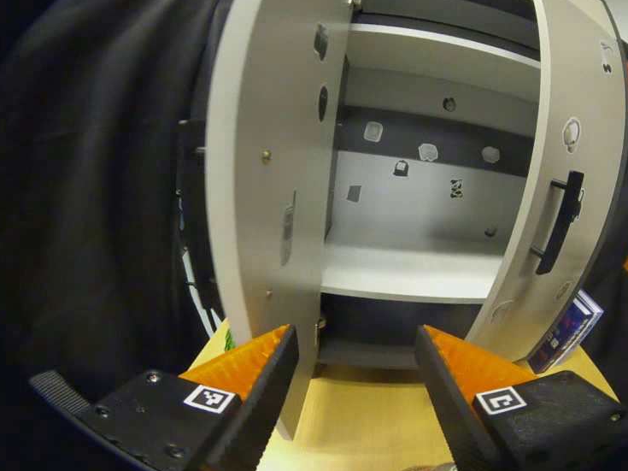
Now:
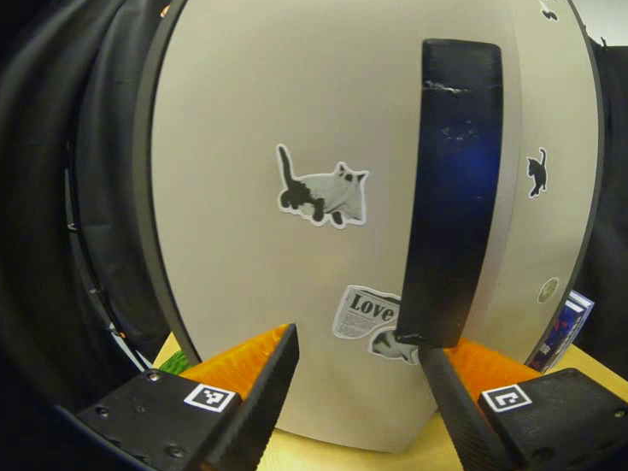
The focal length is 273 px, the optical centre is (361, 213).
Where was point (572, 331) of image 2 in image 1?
[579, 331]
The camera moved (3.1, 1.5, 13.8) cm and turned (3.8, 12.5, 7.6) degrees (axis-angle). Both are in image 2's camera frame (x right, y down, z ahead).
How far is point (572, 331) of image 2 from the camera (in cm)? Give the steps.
Match in image 1: (579, 331)
Lens distortion: too large to triangulate
Estimated depth ≈ 36.3 cm
